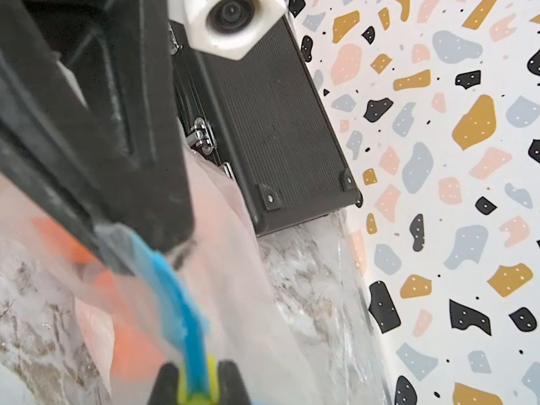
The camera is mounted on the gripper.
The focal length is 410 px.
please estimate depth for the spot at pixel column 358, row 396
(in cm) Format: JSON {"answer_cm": 49.3}
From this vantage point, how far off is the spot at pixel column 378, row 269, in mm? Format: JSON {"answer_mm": 602}
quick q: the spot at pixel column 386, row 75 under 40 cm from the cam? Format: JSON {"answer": false}
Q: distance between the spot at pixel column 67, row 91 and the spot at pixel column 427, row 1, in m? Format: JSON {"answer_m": 0.619}
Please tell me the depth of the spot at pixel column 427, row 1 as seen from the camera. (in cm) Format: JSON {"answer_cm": 58.6}
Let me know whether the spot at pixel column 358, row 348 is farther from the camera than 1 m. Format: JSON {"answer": false}
